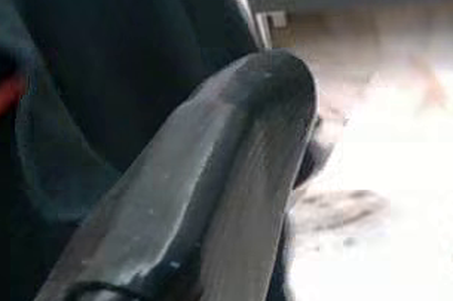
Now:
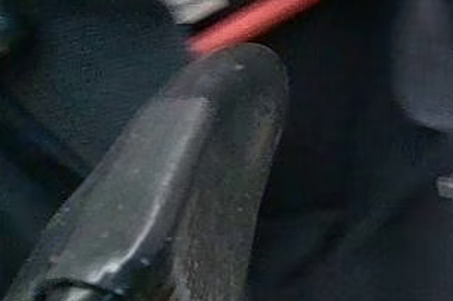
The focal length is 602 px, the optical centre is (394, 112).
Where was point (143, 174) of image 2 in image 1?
on the gripper
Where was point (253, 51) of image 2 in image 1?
on the gripper
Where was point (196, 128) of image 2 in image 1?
on the gripper
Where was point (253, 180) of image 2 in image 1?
on the gripper
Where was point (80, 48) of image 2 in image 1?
out of view
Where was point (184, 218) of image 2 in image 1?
on the gripper
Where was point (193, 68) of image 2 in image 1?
on the gripper
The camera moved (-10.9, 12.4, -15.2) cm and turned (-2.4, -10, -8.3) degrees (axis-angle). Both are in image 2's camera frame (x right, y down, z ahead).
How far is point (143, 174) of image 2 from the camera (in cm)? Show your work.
In image 1: it moves with the camera, so can't triangulate
Depth by eye ≈ 6.2 cm
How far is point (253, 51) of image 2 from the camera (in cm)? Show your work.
In image 1: it moves with the camera, so can't triangulate
Depth by eye ≈ 9.3 cm
